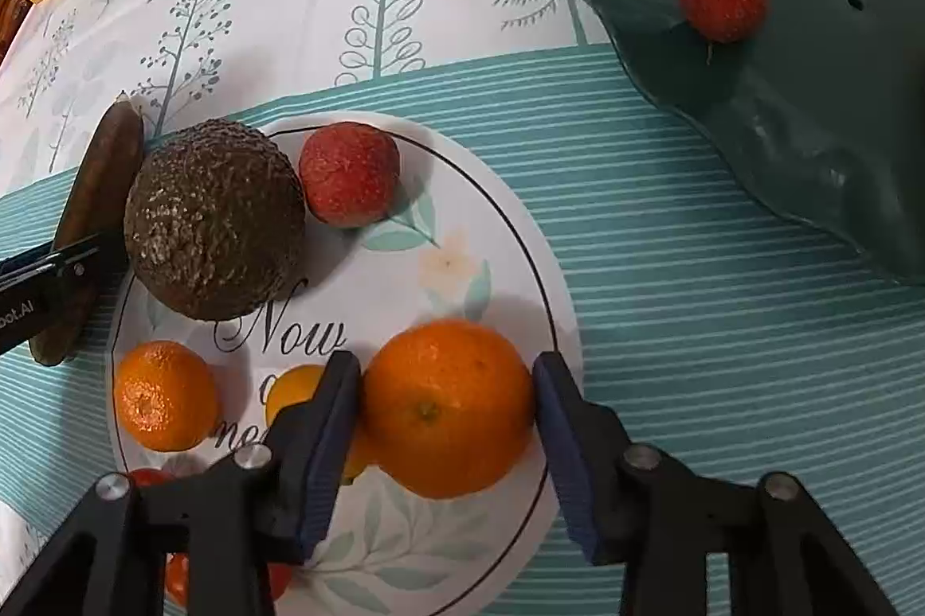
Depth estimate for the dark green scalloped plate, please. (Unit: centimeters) About 12.1 cm.
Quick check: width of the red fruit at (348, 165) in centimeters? About 3.1 cm.
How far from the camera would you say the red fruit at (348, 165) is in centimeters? About 14.0 cm.
